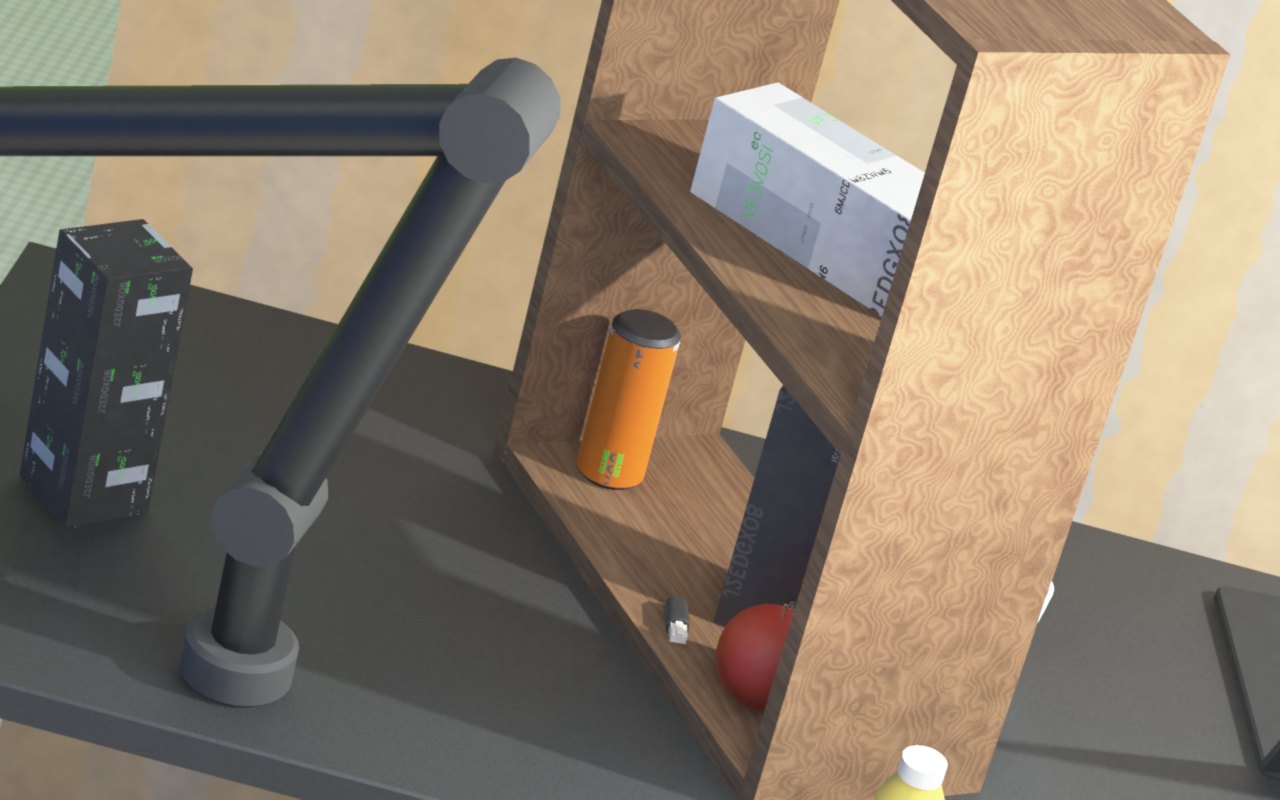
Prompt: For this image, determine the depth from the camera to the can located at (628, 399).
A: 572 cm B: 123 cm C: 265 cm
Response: C

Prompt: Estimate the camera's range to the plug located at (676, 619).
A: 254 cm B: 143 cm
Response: A

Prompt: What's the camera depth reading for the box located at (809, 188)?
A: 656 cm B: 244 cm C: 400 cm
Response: B

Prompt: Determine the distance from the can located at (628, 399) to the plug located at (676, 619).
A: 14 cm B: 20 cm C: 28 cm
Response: B

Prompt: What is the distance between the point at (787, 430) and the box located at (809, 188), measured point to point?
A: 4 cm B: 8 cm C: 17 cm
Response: C

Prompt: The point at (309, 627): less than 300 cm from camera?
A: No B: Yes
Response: B

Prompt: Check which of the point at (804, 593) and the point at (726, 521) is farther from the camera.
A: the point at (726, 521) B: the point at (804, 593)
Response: A

